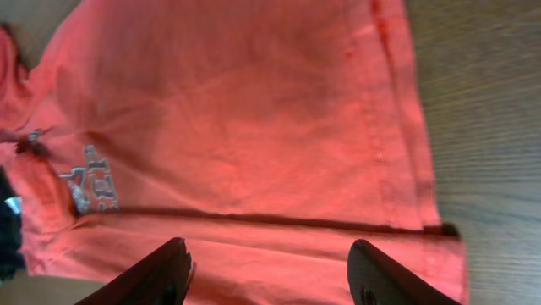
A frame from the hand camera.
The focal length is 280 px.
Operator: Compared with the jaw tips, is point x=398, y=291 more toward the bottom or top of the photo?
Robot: Point x=398, y=291 is nearer the bottom of the photo than the jaw tips.
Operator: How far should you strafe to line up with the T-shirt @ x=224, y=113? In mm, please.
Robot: Approximately 36 millimeters left.
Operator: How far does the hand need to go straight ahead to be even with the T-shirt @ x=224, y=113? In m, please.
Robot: 0.144 meters forward.
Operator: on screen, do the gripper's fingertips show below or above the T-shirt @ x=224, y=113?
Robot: In the picture, the gripper's fingertips are below the T-shirt @ x=224, y=113.
